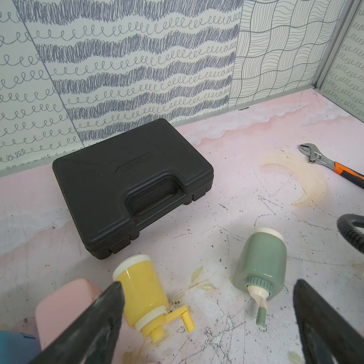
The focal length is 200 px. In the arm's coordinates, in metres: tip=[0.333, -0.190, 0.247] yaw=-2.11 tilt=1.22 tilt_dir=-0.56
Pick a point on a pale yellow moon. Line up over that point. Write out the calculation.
Pale yellow moon: at (317, 181)
Spot straight below the gripper: (200, 349)
Error right in the picture ≈ 0.253 m
Error up in the picture ≈ 0.275 m
Picture right, in the arm's axes = (cos(yaw), sin(yaw)) = (cos(-2.11), sin(-2.11)) = (-0.513, -0.858)
Picture up, in the arm's axes = (-sin(yaw), cos(yaw)) = (0.858, -0.513)
Move = error right × picture right + error up × picture up = 0.253 × (-0.513, -0.858) + 0.275 × (0.858, -0.513) = (0.106, -0.358) m
Target = tip + move = (0.333, -0.190) + (0.106, -0.358) = (0.439, -0.548) m
Distance to move = √(0.106² + (-0.358)²) = 0.373 m
Lined up before the move (within 0.02 m)? 0.373 ≥ 0.02, so no
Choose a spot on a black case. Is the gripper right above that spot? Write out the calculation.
Black case: at (132, 185)
Spot straight below the gripper: (200, 349)
Error right in the picture ≈ -0.116 m
Error up in the picture ≈ 0.190 m
Picture right, in the arm's axes = (cos(yaw), sin(yaw)) = (cos(-2.11), sin(-2.11)) = (-0.513, -0.858)
Picture up, in the arm's axes = (-sin(yaw), cos(yaw)) = (0.858, -0.513)
Move = error right × picture right + error up × picture up = -0.116 × (-0.513, -0.858) + 0.190 × (0.858, -0.513) = (0.223, 0.002) m
Target = tip + move = (0.333, -0.190) + (0.223, 0.002) = (0.556, -0.188) m
Distance to move = √(0.223² + 0.002²) = 0.223 m
Lined up (within 0.02 m)? 0.223 ≥ 0.02, so no
